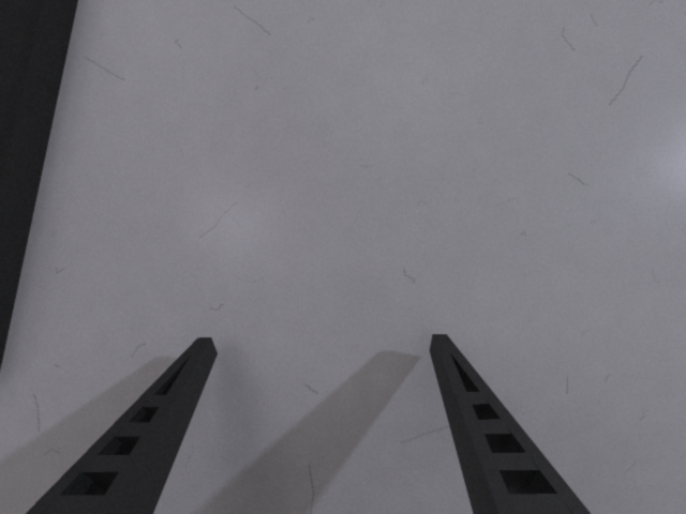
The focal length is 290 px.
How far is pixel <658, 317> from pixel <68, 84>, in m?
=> 0.254 metres
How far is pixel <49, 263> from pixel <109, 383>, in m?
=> 0.055 metres
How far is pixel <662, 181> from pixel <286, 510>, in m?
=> 0.181 metres
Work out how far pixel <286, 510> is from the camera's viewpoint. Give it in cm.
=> 9.9 centimetres
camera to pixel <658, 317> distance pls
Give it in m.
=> 0.103 metres
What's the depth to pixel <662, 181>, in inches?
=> 4.3 inches
